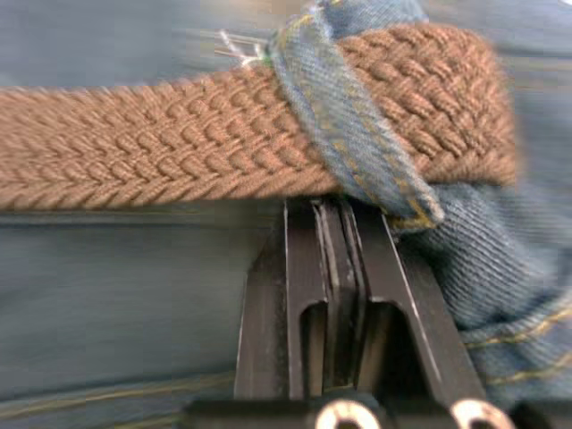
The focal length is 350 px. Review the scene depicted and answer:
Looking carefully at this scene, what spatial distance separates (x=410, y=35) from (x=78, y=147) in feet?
0.261

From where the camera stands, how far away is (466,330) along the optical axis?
0.069 metres

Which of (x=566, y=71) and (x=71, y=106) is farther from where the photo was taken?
(x=566, y=71)

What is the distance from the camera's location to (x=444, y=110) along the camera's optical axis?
6.9cm

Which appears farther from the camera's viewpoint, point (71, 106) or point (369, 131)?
point (71, 106)

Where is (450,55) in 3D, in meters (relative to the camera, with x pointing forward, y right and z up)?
(0.073, 0.035, 0.033)

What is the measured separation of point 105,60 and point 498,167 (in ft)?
0.420

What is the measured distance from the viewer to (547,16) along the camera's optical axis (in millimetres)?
164

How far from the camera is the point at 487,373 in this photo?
0.067 meters

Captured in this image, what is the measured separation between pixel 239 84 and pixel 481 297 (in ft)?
0.225

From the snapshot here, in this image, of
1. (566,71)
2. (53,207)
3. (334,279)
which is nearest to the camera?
(334,279)

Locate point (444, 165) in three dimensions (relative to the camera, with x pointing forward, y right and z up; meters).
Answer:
(0.067, 0.031, 0.009)

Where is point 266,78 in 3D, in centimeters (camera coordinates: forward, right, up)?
(8.0, -0.4, 3.1)

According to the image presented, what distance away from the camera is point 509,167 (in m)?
0.073

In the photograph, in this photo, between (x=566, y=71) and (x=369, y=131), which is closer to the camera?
(x=369, y=131)

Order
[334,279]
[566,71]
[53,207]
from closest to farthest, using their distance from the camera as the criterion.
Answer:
[334,279] < [53,207] < [566,71]

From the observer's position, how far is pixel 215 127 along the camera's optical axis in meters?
0.078

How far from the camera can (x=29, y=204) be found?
82 millimetres

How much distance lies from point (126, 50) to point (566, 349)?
0.151 meters

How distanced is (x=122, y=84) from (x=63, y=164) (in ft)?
0.153

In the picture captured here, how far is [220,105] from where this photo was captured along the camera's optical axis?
8.0 cm

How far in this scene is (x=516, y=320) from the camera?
64 millimetres

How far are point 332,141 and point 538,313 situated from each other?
49mm
